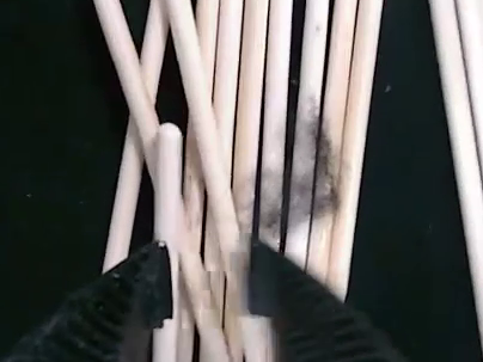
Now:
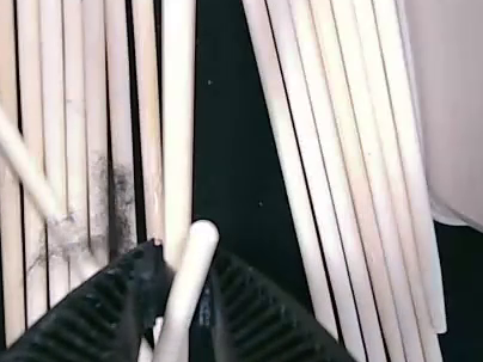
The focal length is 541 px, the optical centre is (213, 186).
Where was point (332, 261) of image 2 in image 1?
out of view
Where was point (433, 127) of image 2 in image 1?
out of view
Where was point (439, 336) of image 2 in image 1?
out of view
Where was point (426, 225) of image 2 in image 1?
out of view
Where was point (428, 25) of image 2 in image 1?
out of view
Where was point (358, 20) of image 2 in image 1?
out of view
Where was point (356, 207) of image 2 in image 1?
out of view
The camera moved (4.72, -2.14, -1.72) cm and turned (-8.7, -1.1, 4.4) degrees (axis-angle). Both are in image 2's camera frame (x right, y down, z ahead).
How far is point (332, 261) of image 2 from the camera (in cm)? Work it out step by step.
Match in image 1: out of view, so can't triangulate
Depth by eye ≈ 16.4 cm
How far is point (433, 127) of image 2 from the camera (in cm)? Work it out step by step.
Match in image 1: out of view, so can't triangulate
Depth by eye ≈ 14.8 cm
